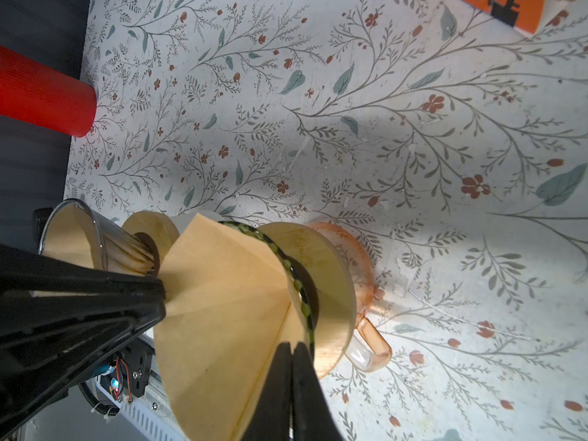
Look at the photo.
Measured from the camera, the point at (x=168, y=50) is 39 centimetres away.
Out of the filter @ (x=226, y=298) and the point at (x=368, y=75), closest to the camera is the filter @ (x=226, y=298).
Comparing the dripper @ (x=327, y=275) and the point at (x=476, y=225), the smaller distance from the camera belongs to the dripper @ (x=327, y=275).
The vector from the dripper @ (x=327, y=275) to the filter @ (x=226, y=298) has a length of 6 centimetres.
Relative to the camera, the point at (x=425, y=375) sits at a depth of 21 centimetres.
